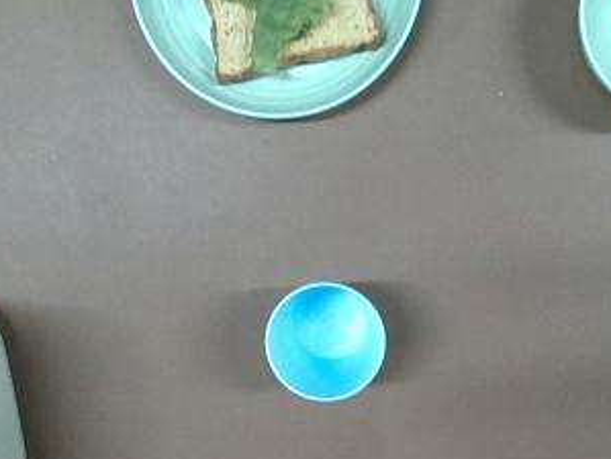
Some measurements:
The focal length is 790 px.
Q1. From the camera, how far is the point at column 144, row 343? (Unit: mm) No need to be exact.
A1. 596

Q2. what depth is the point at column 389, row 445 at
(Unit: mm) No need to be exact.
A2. 585

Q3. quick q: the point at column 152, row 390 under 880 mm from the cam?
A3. yep

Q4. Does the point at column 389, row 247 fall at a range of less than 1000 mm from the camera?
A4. yep

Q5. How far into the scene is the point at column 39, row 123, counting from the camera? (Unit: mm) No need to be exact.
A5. 594

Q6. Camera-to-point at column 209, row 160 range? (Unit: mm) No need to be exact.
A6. 587

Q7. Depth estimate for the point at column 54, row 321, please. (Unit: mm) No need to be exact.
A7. 600

